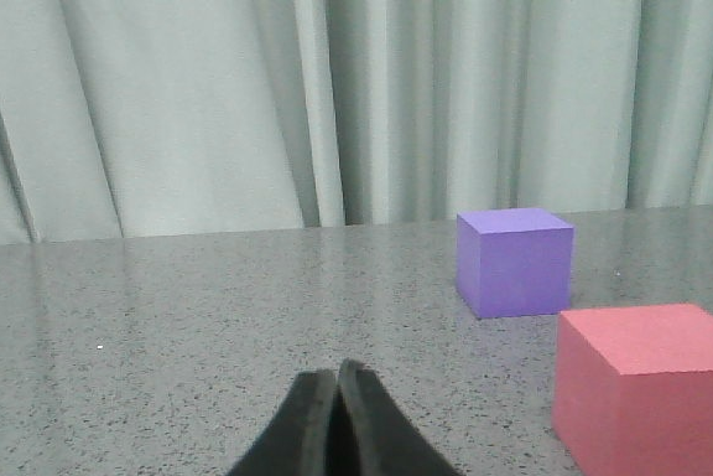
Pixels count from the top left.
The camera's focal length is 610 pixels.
Hey, how wide's the purple cube located at (515,260)?
Answer: 8.1 centimeters
What's the as-the-crow-flies distance from the purple cube located at (515,260) to the pink-red cube located at (649,402)?
Answer: 18.5 centimeters
